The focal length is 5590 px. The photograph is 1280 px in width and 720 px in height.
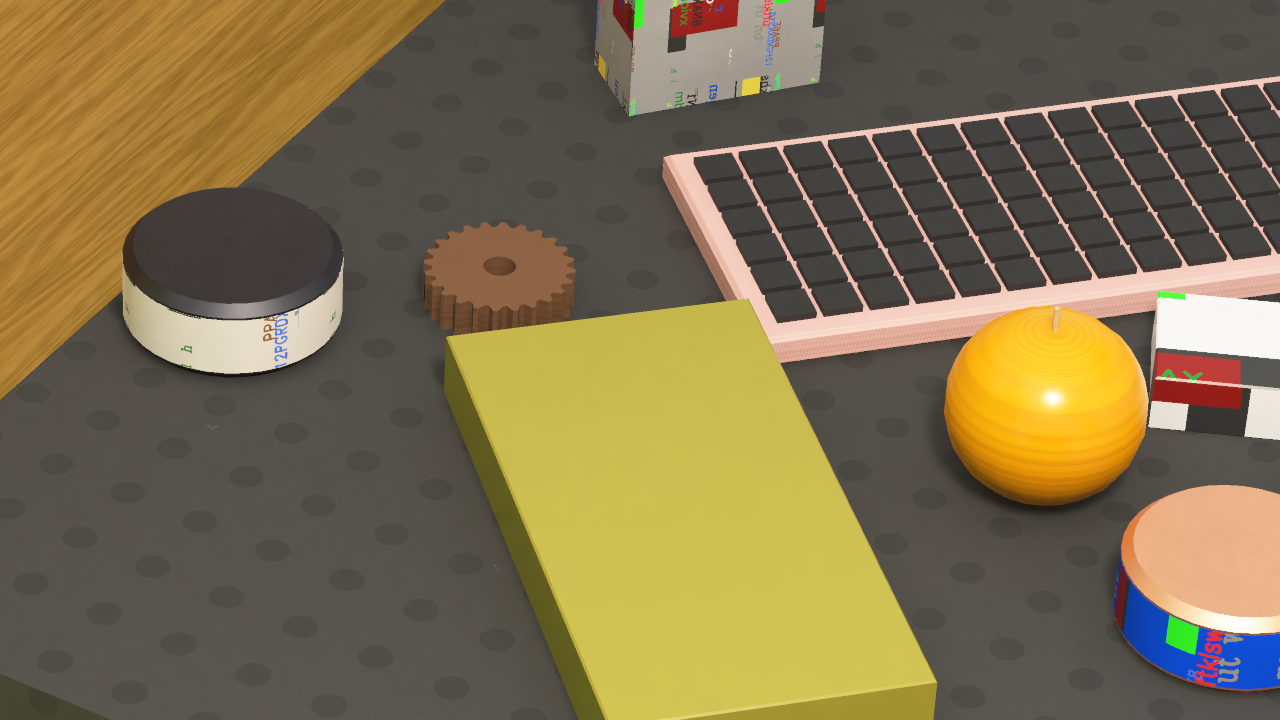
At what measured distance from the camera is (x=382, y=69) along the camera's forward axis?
7.602 ft

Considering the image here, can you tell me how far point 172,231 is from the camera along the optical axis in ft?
7.079

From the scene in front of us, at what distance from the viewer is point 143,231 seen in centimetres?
215.7

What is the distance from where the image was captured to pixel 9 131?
256.8 cm

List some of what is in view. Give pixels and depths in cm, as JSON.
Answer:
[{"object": "can", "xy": [232, 282], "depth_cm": 213.3}]

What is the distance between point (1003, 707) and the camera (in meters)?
2.009

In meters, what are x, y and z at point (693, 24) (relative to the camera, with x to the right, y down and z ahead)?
(0.022, -0.137, 2.282)

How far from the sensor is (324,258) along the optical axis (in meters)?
2.149

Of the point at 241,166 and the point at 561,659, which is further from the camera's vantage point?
the point at 241,166

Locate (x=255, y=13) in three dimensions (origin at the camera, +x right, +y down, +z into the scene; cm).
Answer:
(-18.9, -17.1, 275.1)

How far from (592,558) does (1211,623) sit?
22.4 cm

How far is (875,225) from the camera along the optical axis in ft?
7.272

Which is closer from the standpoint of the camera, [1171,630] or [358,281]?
[1171,630]

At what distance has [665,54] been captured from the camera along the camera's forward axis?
2285 mm

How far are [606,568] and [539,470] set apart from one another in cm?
6.1

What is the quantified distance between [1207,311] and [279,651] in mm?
402

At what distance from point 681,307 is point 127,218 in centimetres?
61.6

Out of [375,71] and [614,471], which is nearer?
[614,471]
